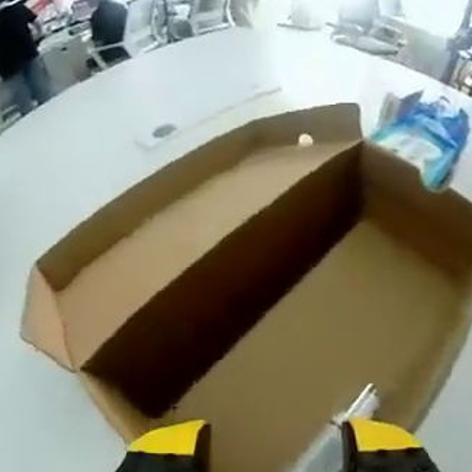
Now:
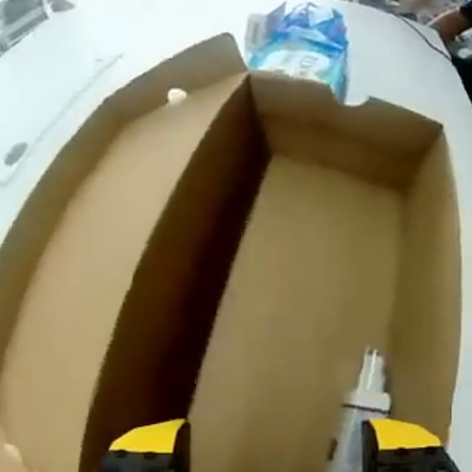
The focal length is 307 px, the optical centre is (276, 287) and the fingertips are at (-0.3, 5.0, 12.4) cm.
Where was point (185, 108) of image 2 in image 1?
[306, 152]
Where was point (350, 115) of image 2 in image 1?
[429, 199]
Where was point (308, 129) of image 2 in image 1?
[395, 203]
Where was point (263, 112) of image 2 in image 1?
[366, 178]
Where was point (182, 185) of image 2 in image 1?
[271, 208]
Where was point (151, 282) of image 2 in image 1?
[219, 269]
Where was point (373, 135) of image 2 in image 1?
[444, 222]
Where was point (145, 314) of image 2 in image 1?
[201, 295]
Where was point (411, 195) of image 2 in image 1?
[459, 282]
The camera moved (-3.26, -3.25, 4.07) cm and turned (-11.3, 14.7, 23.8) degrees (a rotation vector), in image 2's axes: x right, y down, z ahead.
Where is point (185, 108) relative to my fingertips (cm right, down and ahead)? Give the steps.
Match in image 1: (306, 152)
Lens distortion: too large to triangulate
Depth by eye ~ 19.7 cm
Right of the camera ~ -7.0 cm
Down from the camera ~ -13.6 cm
Offset = (right, down, depth) - fingertips = (-7.0, -13.6, 19.7) - (-0.3, 5.0, 12.4) = (-6.7, -18.6, 7.3) cm
Between the fingers? no
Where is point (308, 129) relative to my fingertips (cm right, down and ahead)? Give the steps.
Match in image 1: (395, 203)
Lens distortion: too large to triangulate
Depth by eye ~ 22.4 cm
Right of the camera ~ 2.6 cm
Down from the camera ~ -12.7 cm
Offset = (right, down, depth) - fingertips = (2.6, -12.7, 22.4) - (-0.3, 5.0, 12.4) = (2.9, -17.7, 10.0) cm
Between the fingers? no
